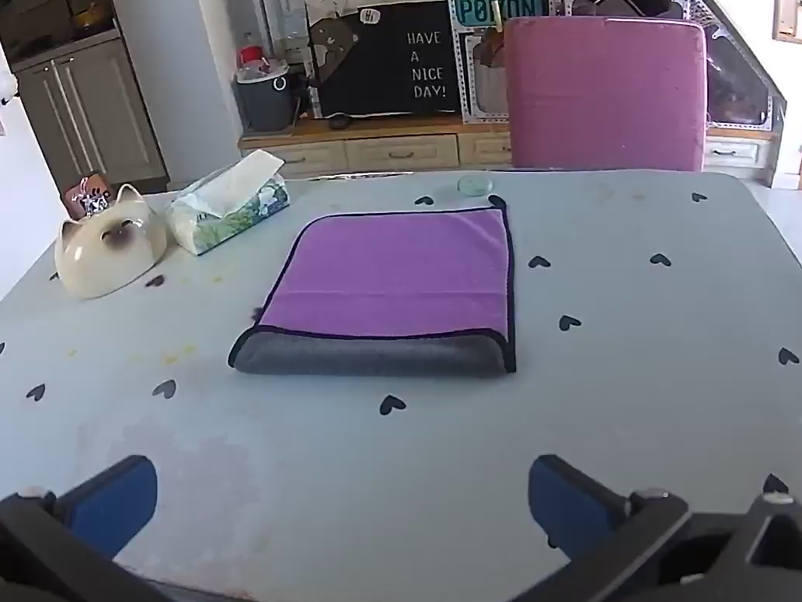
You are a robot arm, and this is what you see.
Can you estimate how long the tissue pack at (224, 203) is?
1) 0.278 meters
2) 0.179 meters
2
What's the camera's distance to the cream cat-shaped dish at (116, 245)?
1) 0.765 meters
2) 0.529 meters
1
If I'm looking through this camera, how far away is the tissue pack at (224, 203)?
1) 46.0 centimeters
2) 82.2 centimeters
2
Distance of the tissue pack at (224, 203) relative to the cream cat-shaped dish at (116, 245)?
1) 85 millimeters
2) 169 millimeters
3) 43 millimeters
2
